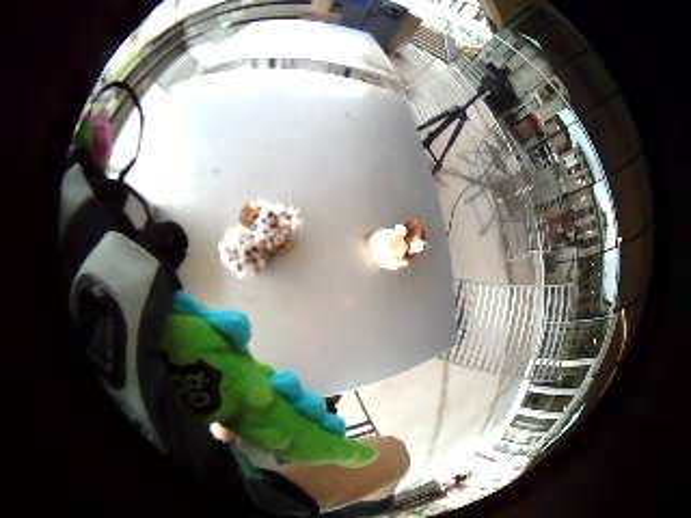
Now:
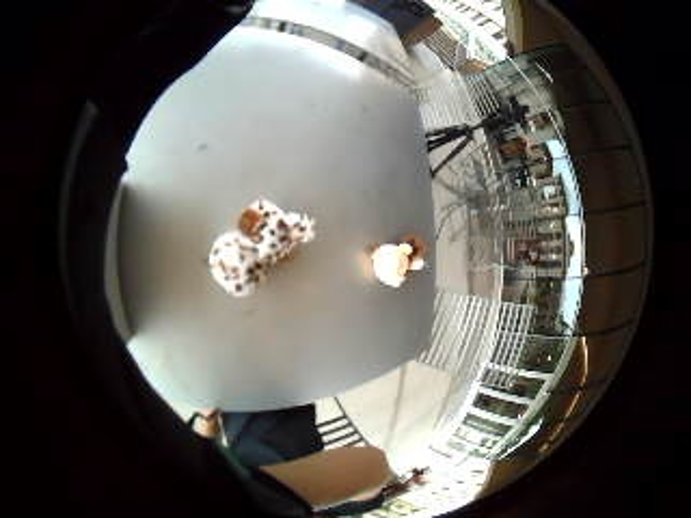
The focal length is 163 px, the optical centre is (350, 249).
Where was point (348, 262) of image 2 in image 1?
[346, 249]
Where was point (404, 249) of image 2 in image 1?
[400, 231]
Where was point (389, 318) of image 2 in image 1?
[400, 305]
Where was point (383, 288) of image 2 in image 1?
[384, 272]
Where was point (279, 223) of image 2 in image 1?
[269, 213]
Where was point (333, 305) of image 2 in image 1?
[334, 289]
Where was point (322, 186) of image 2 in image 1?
[315, 186]
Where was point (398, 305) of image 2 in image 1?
[405, 290]
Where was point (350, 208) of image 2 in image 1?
[343, 200]
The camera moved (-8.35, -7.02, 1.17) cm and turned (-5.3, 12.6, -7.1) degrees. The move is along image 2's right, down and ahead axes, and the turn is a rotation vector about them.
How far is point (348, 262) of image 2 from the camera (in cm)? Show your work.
Match in image 1: (346, 249)
Lens distortion: small
Without the rotation = (346, 249) rotated by (5.3, -12.6, 7.1) degrees = (310, 231)
Shift in x = 310 - 348 = -38 px
Pixels from centre = 310 - 350 = -40 px
Depth = (focal length * move right - pixels from centre * move ahead) / shift = (163 * (-8.35) - (-40) * 1.17) / (-38) = (-1361.05 - (-46.8)) / (-38) = -1314.25 / (-38) = 34.6 cm
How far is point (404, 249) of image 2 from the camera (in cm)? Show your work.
Match in image 1: (400, 231)
Lens distortion: small
Without the rotation = (400, 231) rotated by (5.3, -12.6, 7.1) degrees = (366, 221)
Shift in x = 366 - 404 = -38 px
Pixels from centre = 366 - 350 = 16 px
Depth = (focal length * move right - pixels from centre * move ahead) / shift = (163 * (-8.35) - 16 * 1.17) / (-38) = (-1361.05 - 18.72) / (-38) = -1379.77 / (-38) = 36.3 cm
